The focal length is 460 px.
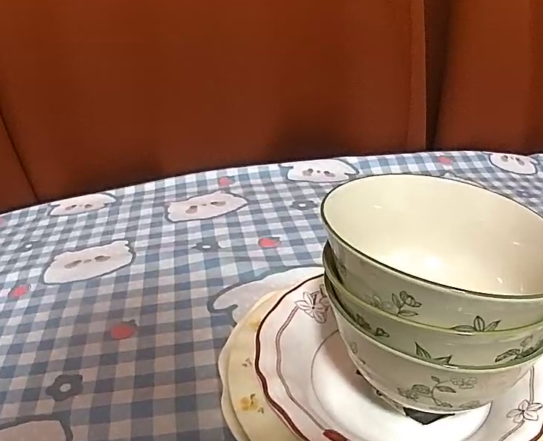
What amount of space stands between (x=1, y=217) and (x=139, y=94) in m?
0.274

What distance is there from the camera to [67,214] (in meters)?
0.577

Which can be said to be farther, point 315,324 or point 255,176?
point 255,176

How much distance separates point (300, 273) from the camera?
404mm

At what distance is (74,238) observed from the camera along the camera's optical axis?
51.0cm

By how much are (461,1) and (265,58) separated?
0.322 meters

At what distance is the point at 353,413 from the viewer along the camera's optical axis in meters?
0.230

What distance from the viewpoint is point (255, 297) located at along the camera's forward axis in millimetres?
379

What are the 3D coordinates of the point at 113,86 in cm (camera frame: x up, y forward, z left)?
(19.2, 58.1, 20.5)

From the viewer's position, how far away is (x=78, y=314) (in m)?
0.369

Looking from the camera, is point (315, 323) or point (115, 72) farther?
point (115, 72)

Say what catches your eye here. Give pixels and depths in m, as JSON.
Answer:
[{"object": "yellow flowered plate", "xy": [264, 422], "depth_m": 0.207}, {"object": "red-rimmed white plate", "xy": [301, 363], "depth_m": 0.251}]

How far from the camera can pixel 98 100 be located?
1.916ft

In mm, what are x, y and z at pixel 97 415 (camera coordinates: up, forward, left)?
(-125, 263, 114)

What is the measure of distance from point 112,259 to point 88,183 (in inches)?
9.20

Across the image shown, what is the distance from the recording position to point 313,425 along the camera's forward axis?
0.197 metres

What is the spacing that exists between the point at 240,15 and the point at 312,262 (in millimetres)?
358

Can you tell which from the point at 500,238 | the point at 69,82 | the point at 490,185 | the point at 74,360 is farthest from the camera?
the point at 490,185
